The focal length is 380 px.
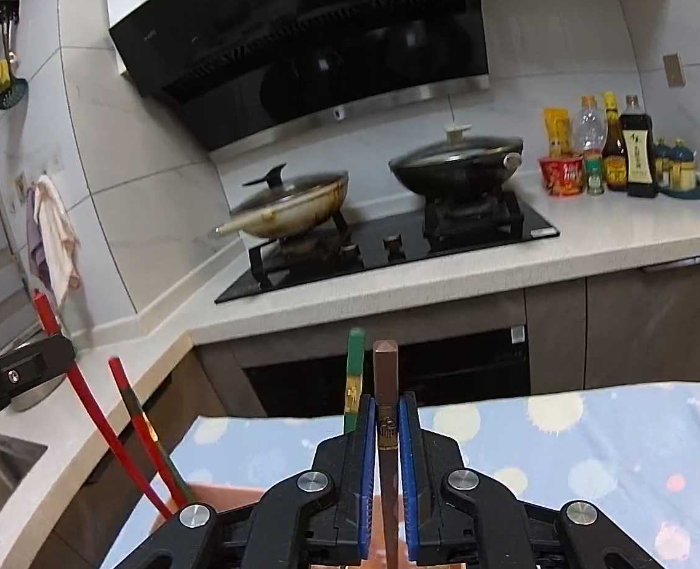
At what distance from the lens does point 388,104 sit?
1.01 m

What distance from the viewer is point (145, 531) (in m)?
0.34

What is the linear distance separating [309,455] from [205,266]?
2.676ft

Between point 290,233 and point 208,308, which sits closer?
point 208,308

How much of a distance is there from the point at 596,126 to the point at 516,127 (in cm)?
24.9

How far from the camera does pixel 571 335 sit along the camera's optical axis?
2.056 ft

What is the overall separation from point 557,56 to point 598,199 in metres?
0.49

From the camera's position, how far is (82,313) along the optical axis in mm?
842

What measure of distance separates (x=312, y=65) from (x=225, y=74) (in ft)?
0.79

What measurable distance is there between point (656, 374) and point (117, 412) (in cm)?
106.7

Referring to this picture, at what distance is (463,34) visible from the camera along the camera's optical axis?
2.640 ft

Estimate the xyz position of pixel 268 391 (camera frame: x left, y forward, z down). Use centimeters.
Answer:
(18.6, 81.7, 23.5)

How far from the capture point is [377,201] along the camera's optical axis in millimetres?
1179

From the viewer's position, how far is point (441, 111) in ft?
3.39

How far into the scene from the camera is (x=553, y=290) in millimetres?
599

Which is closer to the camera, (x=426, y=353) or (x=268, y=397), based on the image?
(x=426, y=353)

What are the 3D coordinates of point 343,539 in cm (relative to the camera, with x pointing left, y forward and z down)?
(0.2, 6.2, 4.9)

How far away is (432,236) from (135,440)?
0.73 m

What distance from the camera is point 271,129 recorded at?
1.08 metres

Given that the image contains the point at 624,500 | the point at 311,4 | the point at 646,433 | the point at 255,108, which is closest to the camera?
the point at 624,500

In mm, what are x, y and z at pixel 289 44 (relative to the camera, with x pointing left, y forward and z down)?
(170, 835, -616)

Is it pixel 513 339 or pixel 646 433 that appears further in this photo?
pixel 513 339

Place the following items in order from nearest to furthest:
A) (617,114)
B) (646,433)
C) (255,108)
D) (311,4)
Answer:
1. (646,433)
2. (311,4)
3. (617,114)
4. (255,108)
